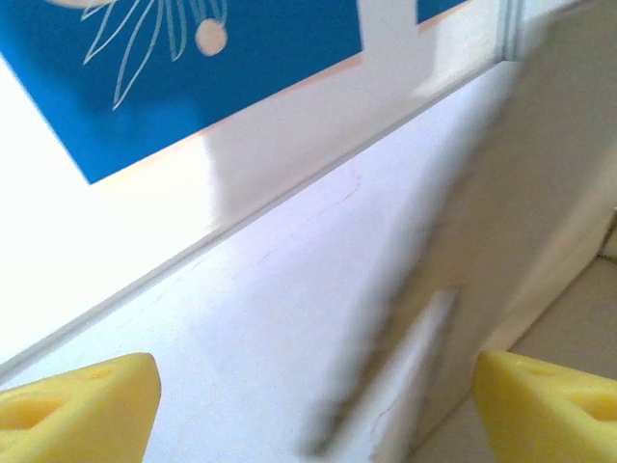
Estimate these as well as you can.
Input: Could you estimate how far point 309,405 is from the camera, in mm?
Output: Estimated at 298mm.
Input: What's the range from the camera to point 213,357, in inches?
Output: About 13.9in.
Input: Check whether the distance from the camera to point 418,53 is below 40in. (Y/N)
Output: Y
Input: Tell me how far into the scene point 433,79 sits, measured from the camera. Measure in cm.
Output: Depth: 68.6cm.
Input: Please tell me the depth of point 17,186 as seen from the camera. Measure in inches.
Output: Its depth is about 14.1in.
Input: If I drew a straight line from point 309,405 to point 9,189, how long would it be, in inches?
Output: I get 13.4in.
